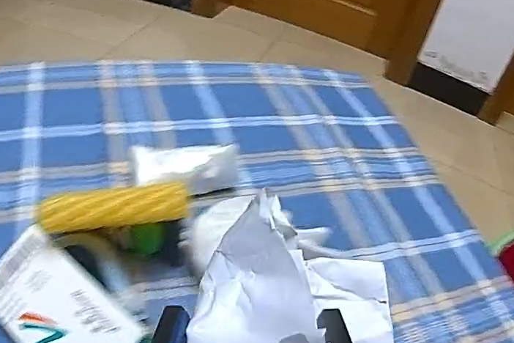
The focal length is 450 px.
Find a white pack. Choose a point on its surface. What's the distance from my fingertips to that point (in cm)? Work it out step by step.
Where the fingertips would meet: at (257, 322), depth ≈ 13.1 cm
White pack: at (184, 163), depth ≈ 28.6 cm
Forward = object depth - fingertip depth = 28.6 - 13.1 = 15.5 cm
Right of the fingertips ≈ -4.7 cm
Down from the fingertips ≈ -6.2 cm
Distance = √(forward² + right² + down²) = √(15.5² + (-4.7)² + (-6.2)²) = 17.3 cm
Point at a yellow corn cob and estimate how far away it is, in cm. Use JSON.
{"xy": [114, 207], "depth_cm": 20.9}
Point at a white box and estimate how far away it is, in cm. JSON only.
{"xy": [59, 313], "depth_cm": 19.3}
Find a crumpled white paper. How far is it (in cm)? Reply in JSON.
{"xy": [264, 305], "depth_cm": 11.1}
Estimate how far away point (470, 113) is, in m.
1.767
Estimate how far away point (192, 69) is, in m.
0.421
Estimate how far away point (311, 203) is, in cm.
32.3
